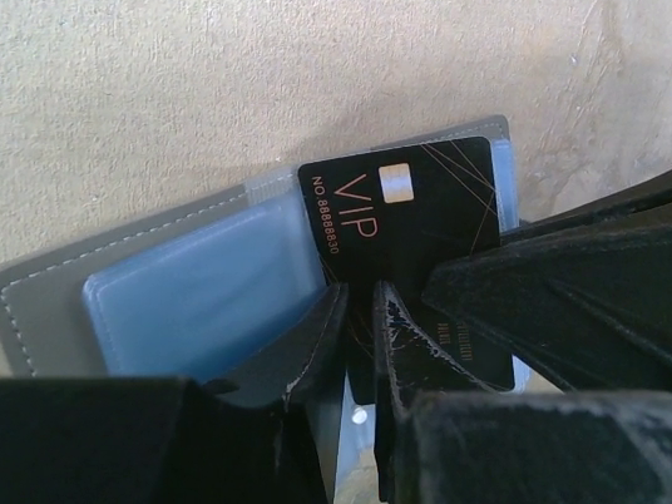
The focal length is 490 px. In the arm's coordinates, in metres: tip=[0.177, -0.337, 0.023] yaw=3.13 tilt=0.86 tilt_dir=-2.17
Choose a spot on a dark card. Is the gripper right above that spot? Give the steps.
Dark card: at (396, 212)
Where the gripper would land: (342, 283)
Error right in the picture ≈ 0.007 m
Error up in the picture ≈ 0.025 m
Picture right, in the arm's axes = (cos(yaw), sin(yaw)) = (cos(3.13), sin(3.13)) = (-1.000, 0.012)
Picture up, in the arm's axes = (-sin(yaw), cos(yaw)) = (-0.012, -1.000)
Move = error right × picture right + error up × picture up = 0.007 × (-1.000, 0.012) + 0.025 × (-0.012, -1.000) = (-0.007, -0.025) m
New position = tip + move = (0.177, -0.337) + (-0.007, -0.025) = (0.170, -0.362) m
Distance to move = √((-0.007)² + (-0.025)²) = 0.026 m
Lined up (within 0.02 m)? 0.026 ≥ 0.02, so no
